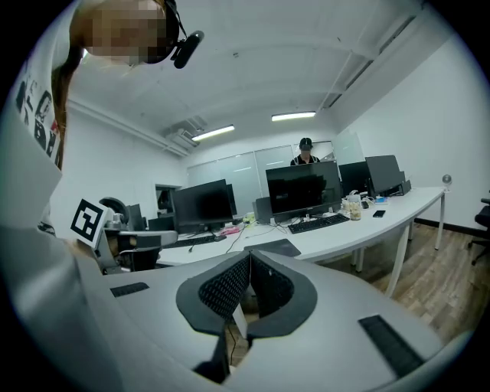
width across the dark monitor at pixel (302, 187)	348 mm
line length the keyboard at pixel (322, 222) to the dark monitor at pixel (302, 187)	302 mm
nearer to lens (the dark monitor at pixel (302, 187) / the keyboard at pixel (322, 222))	The keyboard
